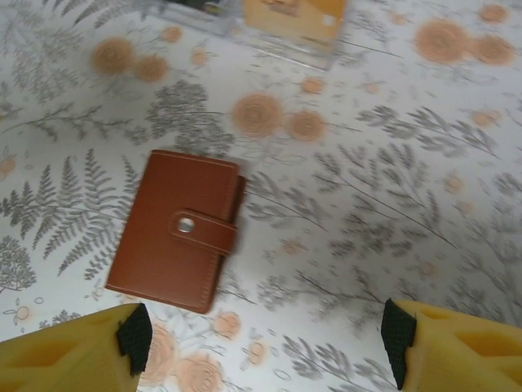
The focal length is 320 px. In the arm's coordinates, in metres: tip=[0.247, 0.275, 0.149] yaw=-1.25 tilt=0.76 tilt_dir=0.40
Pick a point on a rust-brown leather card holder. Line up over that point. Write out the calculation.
Rust-brown leather card holder: at (178, 238)
Going straight down, the gripper lands at: (280, 307)
Error right in the picture ≈ -0.066 m
Error up in the picture ≈ 0.045 m
Picture right, in the arm's axes = (cos(yaw), sin(yaw)) = (cos(-1.25), sin(-1.25)) = (0.315, -0.949)
Picture up, in the arm's axes = (-sin(yaw), cos(yaw)) = (0.949, 0.315)
Move = error right × picture right + error up × picture up = -0.066 × (0.315, -0.949) + 0.045 × (0.949, 0.315) = (0.022, 0.077) m
Target = tip + move = (0.247, 0.275) + (0.022, 0.077) = (0.269, 0.352) m
Length of the move = √(0.022² + 0.077²) = 0.080 m
Lined up to begin with (within 0.02 m)? 0.080 ≥ 0.02, so no
